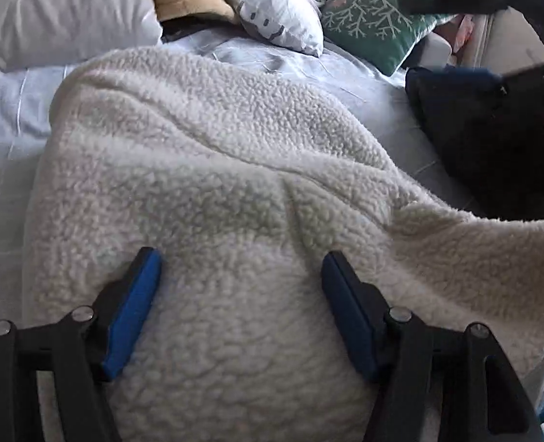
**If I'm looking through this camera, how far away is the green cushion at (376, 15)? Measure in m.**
~0.60 m

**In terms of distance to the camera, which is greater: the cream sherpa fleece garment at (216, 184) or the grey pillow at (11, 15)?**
The grey pillow

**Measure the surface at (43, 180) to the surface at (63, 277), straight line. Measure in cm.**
~5 cm

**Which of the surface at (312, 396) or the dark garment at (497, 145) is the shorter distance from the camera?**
The surface at (312, 396)

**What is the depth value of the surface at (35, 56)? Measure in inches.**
~12 in

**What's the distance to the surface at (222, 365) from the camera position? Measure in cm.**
~8 cm

